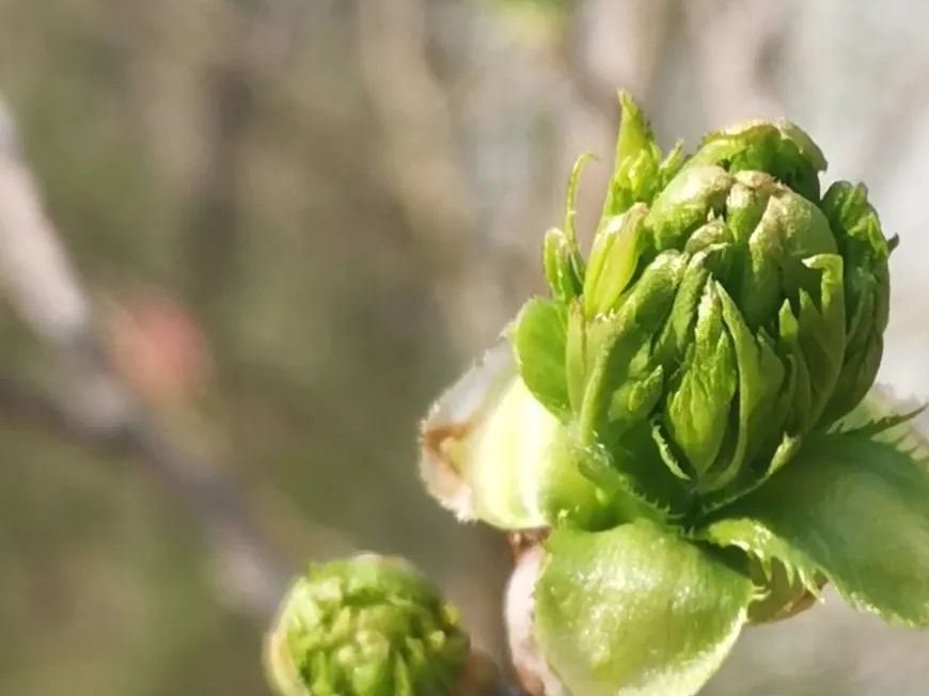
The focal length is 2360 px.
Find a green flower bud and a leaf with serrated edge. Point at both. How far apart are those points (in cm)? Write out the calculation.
Green flower bud: at (707, 317), depth ≈ 10.1 cm
Leaf with serrated edge: at (877, 522), depth ≈ 10.6 cm
Gap in the image plane ≈ 1.2 cm
Depth gap = 10.6 - 10.1 = 0.5 cm
Straight-line distance = sqrt(gap in the image plane^2 + depth gap^2) = sqrt(1.2^2 + 0.5^2) = 1.3 cm
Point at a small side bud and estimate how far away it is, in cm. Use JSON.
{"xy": [384, 668], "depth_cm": 11.1}
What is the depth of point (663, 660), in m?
0.105
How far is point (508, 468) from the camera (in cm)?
11.2
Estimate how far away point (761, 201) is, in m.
0.101
